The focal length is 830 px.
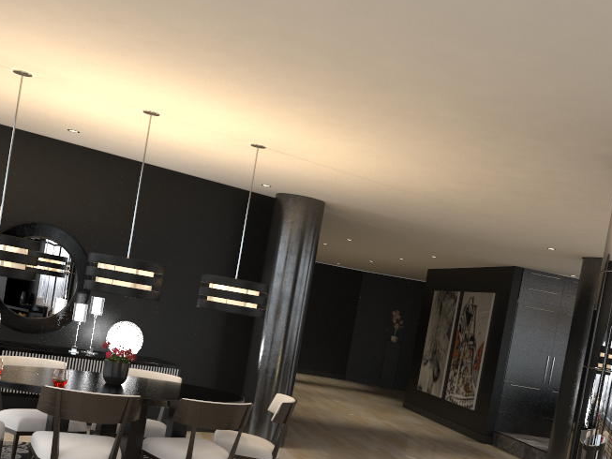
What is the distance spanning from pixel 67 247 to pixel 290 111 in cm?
376

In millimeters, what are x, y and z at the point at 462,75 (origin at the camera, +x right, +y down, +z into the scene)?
(732, -711, 3976)

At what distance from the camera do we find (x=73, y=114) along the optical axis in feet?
22.3

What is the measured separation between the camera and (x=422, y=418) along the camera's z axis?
14295mm

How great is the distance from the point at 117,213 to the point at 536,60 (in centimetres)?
575

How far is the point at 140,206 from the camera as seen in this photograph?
342 inches

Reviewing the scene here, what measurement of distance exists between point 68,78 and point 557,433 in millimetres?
6913

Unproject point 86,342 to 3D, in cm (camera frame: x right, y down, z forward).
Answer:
(-220, 114, 836)

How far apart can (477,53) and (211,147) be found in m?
3.79

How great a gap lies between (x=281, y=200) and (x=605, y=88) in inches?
219

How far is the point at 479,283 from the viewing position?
532 inches

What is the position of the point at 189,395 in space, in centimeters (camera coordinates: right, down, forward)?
(-86, 122, 601)

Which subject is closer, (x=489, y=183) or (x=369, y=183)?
(x=489, y=183)

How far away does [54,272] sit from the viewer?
8.17 metres

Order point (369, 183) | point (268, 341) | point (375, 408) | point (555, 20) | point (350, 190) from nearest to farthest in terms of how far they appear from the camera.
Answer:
1. point (555, 20)
2. point (369, 183)
3. point (350, 190)
4. point (268, 341)
5. point (375, 408)

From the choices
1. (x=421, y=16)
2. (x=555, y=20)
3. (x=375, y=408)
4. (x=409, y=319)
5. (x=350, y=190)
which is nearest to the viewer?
(x=555, y=20)

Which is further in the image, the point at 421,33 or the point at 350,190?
the point at 350,190

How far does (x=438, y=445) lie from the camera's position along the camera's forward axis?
1111cm

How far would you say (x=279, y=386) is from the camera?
884cm

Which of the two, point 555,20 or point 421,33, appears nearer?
point 555,20

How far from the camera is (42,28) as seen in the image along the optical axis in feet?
14.9

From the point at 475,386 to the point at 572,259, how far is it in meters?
3.22

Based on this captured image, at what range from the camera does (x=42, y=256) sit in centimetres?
811
